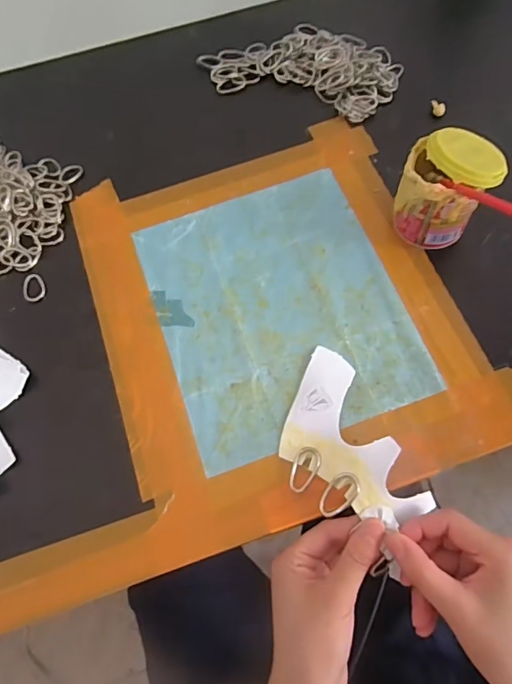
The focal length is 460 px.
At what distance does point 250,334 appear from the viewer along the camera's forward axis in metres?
0.394

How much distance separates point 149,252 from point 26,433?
0.190 meters

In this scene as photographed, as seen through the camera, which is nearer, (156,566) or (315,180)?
(156,566)

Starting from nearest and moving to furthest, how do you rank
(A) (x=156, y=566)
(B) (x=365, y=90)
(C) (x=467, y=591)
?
(C) (x=467, y=591), (A) (x=156, y=566), (B) (x=365, y=90)

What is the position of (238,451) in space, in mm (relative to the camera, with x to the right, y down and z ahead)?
(-13, 85, 355)

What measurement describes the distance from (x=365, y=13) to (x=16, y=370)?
23.90 inches

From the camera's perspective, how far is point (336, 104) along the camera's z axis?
19.50 inches

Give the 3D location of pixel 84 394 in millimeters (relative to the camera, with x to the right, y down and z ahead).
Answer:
(-143, 44, 389)

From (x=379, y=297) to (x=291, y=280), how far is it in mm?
80

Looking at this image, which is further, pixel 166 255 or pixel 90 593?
pixel 166 255

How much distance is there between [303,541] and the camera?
321 mm

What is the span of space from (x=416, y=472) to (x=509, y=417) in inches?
3.35

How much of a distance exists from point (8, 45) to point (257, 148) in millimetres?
493

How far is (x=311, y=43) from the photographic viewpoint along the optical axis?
0.523 m

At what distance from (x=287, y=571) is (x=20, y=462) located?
0.222m

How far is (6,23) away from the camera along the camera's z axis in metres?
0.698

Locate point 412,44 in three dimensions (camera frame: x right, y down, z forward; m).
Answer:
(0.211, -0.397, 0.613)

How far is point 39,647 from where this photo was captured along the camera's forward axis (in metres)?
0.923

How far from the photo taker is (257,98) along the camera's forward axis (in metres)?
0.517

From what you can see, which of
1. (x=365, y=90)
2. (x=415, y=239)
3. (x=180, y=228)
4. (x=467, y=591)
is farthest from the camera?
(x=365, y=90)

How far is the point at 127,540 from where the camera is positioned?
13.19 inches

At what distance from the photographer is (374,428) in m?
0.352

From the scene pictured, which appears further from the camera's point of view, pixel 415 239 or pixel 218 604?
pixel 218 604
